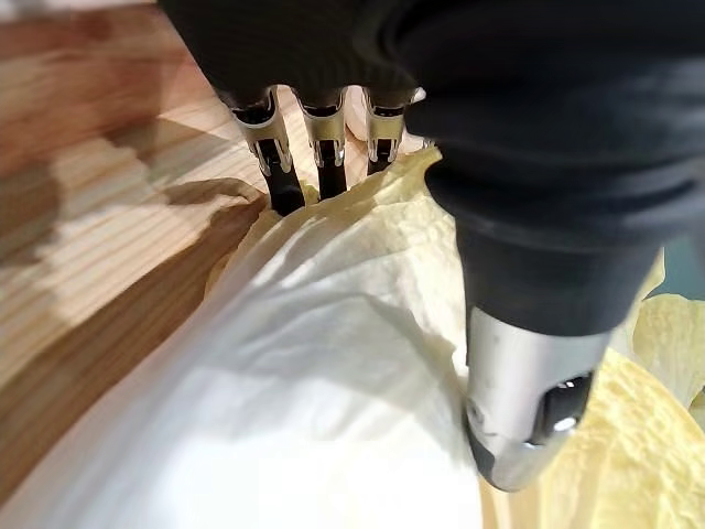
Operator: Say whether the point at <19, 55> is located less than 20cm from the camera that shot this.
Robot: Yes.
